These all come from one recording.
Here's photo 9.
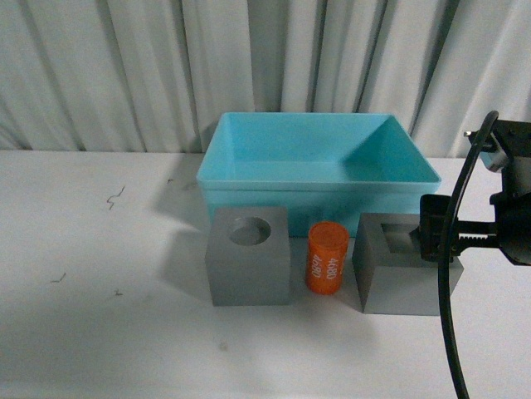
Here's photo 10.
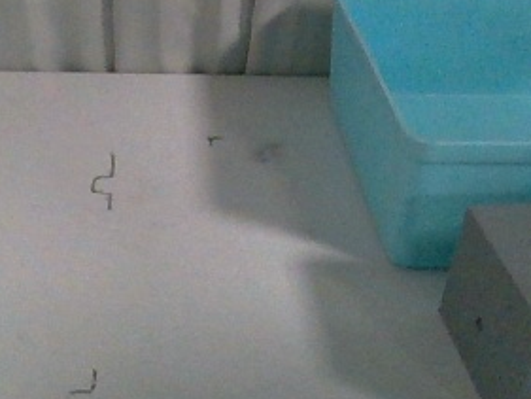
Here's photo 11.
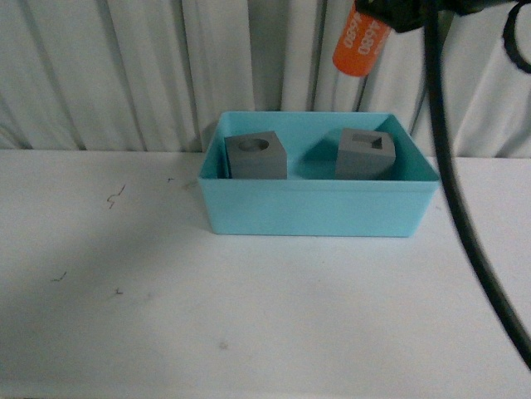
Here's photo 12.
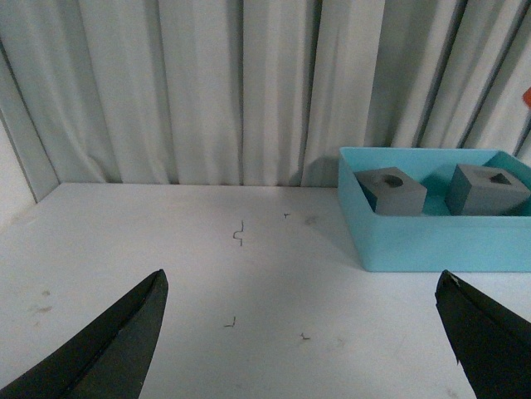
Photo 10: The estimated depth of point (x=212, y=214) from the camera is 53.0 cm.
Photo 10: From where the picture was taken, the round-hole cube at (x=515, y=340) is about 38.6 cm away.
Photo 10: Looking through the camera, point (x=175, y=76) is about 67.5 cm away.
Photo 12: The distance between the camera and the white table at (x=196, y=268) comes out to 48.6 cm.
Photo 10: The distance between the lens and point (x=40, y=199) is 52.5 cm.
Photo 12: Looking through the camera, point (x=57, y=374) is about 6.2 cm away.
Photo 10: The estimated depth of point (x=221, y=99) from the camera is 65.0 cm.
